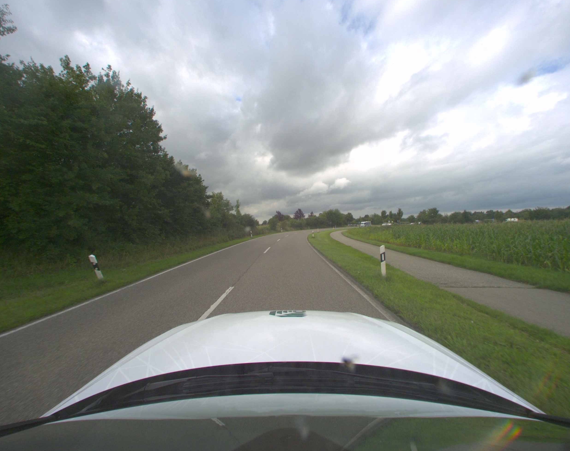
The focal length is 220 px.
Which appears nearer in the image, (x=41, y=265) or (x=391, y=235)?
(x=41, y=265)

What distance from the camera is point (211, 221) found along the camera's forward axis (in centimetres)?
2586

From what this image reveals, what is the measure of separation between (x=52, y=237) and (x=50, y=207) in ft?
4.27

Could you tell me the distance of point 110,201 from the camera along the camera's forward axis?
11104 mm

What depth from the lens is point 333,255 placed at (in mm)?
11533

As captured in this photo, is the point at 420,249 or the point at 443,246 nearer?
the point at 443,246

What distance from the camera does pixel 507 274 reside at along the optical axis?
25.0ft

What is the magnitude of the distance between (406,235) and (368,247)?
9.85 feet

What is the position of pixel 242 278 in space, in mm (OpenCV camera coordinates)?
(-1333, 1616, 6895)

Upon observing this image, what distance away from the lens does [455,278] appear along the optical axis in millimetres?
7590

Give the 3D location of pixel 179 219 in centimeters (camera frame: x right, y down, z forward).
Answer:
(-855, -51, 1801)

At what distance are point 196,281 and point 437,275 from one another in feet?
27.3

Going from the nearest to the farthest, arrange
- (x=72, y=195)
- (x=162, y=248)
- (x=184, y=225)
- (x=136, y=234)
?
(x=72, y=195)
(x=136, y=234)
(x=162, y=248)
(x=184, y=225)

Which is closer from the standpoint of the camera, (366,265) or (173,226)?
(366,265)

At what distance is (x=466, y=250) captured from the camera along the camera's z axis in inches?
503

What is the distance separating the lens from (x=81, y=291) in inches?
240

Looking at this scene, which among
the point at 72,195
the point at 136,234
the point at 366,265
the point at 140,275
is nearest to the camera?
the point at 140,275

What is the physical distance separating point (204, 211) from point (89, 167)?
14.2 metres

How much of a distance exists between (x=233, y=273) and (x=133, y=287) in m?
2.89

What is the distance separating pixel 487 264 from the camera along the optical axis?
8925 millimetres

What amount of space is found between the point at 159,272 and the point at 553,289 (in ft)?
40.7

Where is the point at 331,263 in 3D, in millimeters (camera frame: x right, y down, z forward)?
(1987, 1602, 9626)

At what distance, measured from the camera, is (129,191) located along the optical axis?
12.5m
